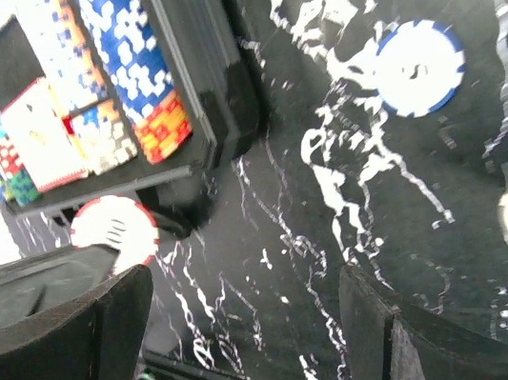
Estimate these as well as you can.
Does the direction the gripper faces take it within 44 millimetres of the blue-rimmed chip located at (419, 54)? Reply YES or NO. NO
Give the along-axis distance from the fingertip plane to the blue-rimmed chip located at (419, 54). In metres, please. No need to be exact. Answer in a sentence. Depth-wise, along the approach, the blue-rimmed chip located at (419, 54) lies in front of the fingers by 0.09 metres.
